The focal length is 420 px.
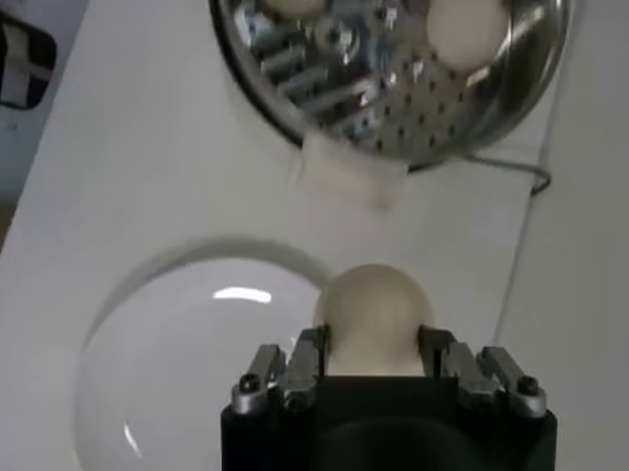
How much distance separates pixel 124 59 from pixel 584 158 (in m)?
0.48

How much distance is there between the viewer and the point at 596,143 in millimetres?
424

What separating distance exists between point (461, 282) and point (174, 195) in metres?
0.34

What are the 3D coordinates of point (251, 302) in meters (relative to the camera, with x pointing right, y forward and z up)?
(-0.065, 0.453, -0.071)

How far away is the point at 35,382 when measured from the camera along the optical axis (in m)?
0.43

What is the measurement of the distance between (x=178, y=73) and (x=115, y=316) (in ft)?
0.82

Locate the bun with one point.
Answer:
(377, 307)

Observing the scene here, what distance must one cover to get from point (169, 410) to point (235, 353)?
0.09 m

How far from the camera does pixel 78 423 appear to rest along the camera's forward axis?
0.43 meters

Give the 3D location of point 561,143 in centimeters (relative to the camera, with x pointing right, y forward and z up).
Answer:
(26.5, 42.9, 9.8)

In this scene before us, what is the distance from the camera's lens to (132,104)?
431 millimetres

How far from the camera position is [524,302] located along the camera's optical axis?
1.434 ft

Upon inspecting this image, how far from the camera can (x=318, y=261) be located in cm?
46.5

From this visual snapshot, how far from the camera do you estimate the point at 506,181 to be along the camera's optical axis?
49.8 cm

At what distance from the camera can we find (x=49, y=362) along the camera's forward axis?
0.43 metres
